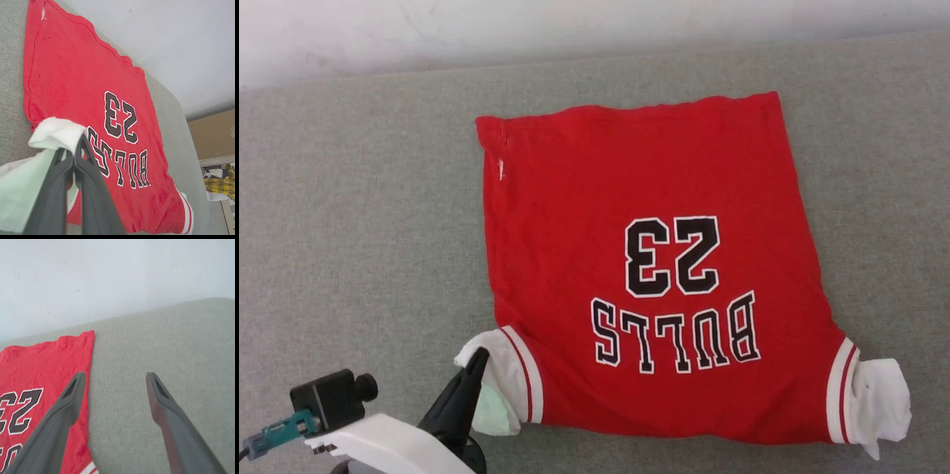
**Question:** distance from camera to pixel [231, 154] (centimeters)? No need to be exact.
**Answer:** 107

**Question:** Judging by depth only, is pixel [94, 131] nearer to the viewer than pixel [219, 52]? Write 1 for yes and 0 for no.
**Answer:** 1

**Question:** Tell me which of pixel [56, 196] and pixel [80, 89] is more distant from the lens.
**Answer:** pixel [80, 89]

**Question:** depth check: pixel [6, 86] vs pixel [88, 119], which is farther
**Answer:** pixel [88, 119]

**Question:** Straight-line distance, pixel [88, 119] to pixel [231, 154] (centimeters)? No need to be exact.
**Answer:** 107

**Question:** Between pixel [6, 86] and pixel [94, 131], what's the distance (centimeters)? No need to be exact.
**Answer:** 13

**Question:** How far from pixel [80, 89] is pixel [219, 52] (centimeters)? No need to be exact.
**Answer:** 71

